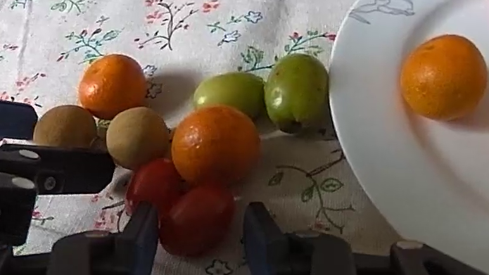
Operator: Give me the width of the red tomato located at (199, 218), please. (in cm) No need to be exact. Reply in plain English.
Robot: My estimate is 2 centimetres.
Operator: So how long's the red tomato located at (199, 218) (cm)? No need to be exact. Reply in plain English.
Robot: I'd guess 3 centimetres.
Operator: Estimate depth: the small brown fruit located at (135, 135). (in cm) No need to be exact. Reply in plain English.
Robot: Close to 19 centimetres.
